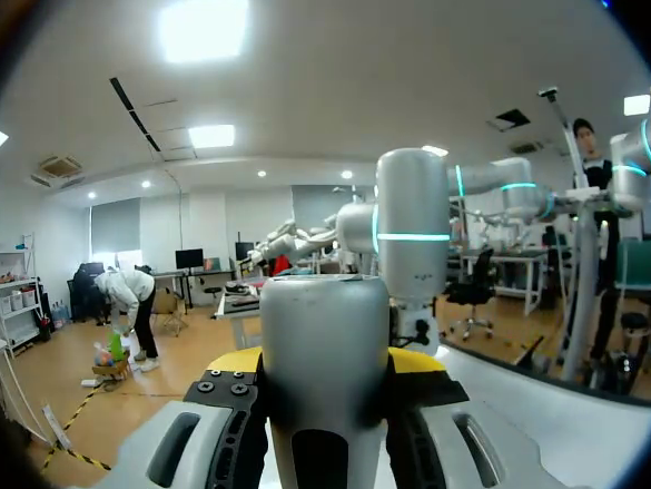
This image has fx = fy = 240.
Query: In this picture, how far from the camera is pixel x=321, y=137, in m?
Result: 3.210 m
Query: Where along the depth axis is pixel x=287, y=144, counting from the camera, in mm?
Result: 3338 mm
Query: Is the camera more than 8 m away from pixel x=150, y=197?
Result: no
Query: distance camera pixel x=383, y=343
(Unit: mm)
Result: 81 mm
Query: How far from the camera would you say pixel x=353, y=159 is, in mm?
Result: 4176 mm
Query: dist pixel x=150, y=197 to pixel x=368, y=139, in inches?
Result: 176.0 in
